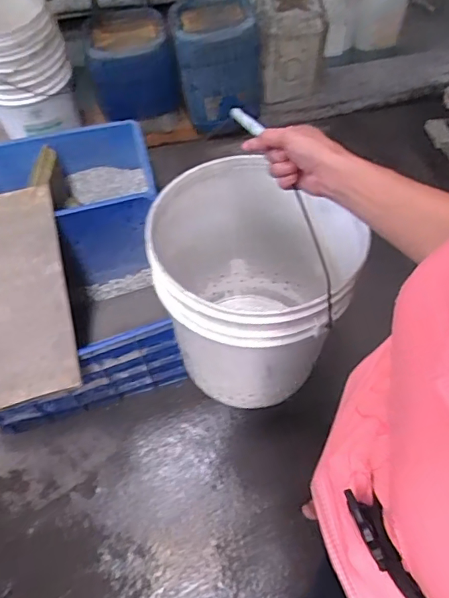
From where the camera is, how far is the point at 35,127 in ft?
5.56

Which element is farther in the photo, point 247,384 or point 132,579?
point 132,579

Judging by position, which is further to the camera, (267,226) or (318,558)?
(318,558)

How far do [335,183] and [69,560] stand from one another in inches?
44.58

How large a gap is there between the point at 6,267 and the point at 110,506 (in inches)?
25.83

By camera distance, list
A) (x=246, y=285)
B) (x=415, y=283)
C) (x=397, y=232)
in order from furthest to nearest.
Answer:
(x=246, y=285) → (x=397, y=232) → (x=415, y=283)

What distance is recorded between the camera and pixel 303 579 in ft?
3.80

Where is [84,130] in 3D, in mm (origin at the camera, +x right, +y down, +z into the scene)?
(-449, -541, 1587)

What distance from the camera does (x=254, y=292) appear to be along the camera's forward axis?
3.439 ft

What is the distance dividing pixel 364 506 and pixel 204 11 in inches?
63.81

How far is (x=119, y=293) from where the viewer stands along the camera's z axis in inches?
60.42

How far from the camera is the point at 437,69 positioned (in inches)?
77.98

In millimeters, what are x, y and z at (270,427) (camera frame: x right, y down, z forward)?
(127, 355, 1345)

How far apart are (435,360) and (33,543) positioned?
4.128 ft

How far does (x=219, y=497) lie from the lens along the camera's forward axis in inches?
49.28

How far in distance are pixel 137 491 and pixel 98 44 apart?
4.527 feet

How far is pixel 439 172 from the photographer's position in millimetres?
2085

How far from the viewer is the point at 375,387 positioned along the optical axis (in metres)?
0.46

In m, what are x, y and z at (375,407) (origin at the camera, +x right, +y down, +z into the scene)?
(0.131, 0.095, 0.422)

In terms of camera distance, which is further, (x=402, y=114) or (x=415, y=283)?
(x=402, y=114)

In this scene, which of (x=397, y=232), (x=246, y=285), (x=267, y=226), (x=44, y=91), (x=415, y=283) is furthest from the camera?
(x=44, y=91)

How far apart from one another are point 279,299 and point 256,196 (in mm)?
241

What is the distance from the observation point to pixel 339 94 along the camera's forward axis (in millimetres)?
1929
